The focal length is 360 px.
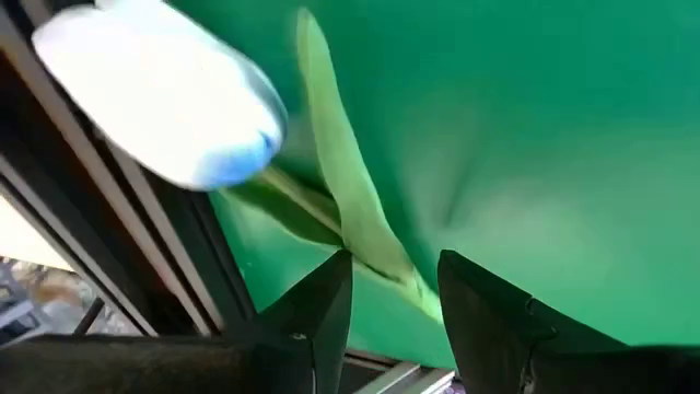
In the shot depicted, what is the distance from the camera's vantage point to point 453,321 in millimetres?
87

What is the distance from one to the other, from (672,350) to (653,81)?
60 mm

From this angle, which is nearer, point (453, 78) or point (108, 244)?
point (453, 78)

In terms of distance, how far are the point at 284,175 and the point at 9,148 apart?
0.084 m

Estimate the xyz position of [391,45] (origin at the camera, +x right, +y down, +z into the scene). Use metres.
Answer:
(0.009, -0.035, 0.081)

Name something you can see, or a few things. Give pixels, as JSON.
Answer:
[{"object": "white flower", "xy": [164, 104]}]

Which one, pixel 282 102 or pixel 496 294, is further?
pixel 282 102

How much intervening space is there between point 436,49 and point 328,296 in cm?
5.8

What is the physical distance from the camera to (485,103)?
8.2 cm

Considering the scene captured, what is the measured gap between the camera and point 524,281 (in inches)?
4.45

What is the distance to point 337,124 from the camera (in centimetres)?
9.5

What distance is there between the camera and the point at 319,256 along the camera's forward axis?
13.3 centimetres

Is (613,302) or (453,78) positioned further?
(613,302)

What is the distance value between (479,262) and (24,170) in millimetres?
148

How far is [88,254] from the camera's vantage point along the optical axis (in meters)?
0.137

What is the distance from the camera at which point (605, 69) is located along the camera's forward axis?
0.234ft

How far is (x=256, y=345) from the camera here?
36mm

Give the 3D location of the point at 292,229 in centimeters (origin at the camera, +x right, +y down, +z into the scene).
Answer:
(-1.9, 0.9, 11.3)
